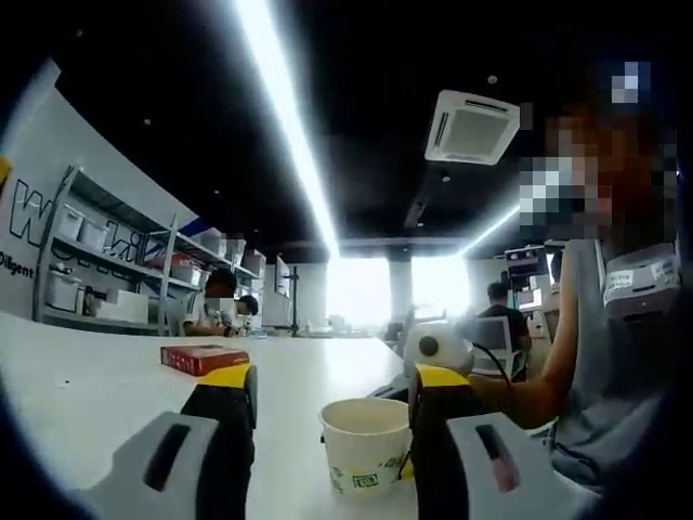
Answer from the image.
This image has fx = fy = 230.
estimated depth of the surface at (416, 177) = 289cm
the surface at (442, 129) z distance from camera = 178cm
depth to the surface at (269, 125) = 204cm
